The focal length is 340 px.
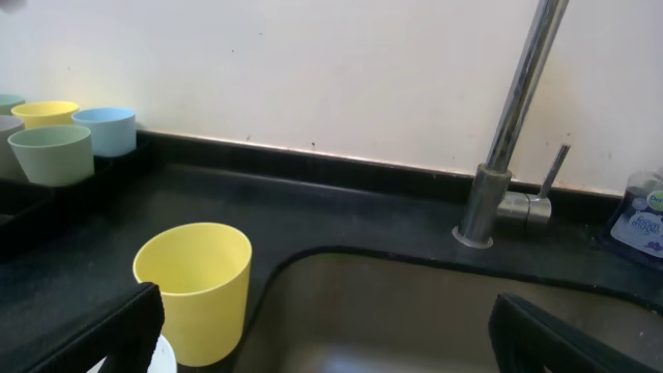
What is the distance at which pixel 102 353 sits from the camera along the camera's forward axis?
0.070 m

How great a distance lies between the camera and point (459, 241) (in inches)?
15.92

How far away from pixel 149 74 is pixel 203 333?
1.337ft

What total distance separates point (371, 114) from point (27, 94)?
1.772 ft

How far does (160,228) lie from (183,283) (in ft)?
0.493

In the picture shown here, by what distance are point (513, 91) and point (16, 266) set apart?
1.669 feet

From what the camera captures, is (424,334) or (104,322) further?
(424,334)

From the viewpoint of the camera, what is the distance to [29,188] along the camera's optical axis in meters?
0.367

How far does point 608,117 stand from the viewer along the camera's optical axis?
1.383 ft

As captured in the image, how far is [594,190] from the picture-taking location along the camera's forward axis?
1.519 feet

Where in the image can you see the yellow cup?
(197, 285)

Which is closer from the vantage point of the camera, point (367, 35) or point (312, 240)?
point (312, 240)

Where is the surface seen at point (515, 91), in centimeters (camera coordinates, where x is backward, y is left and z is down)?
(-33.6, -18.5, -9.8)

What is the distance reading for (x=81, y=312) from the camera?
278mm

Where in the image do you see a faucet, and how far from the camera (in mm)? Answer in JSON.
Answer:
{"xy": [514, 123], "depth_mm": 346}

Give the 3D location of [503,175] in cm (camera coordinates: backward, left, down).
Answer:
(-36.5, -18.8, -1.5)

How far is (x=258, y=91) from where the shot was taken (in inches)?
18.48

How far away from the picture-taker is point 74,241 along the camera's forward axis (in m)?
0.355
